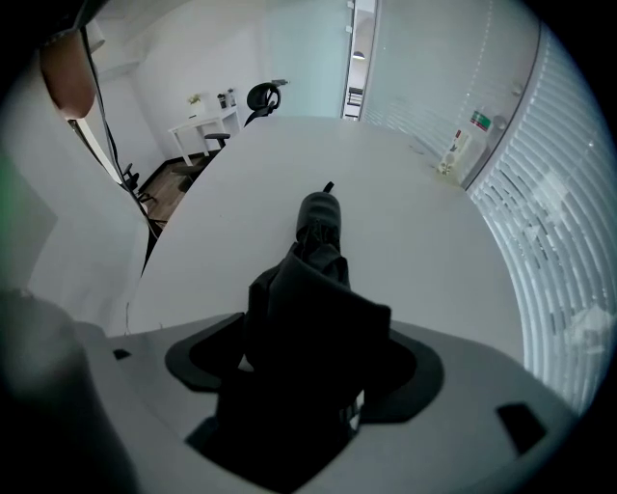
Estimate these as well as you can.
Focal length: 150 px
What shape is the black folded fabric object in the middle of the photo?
It is long, with a narrow rounded end and a wider, loosely folded part.
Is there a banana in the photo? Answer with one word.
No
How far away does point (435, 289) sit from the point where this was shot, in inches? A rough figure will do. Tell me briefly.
Point (435, 289) sits about 5 inches away.
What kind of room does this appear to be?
It looks like an office with pale walls, glass panels and window blinds.
